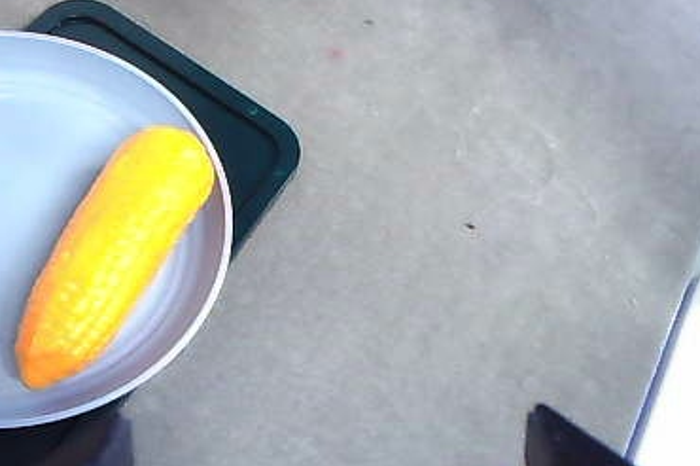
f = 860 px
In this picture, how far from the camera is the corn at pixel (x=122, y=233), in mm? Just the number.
389
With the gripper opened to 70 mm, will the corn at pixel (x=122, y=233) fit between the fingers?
Yep
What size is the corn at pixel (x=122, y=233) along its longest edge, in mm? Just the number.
138
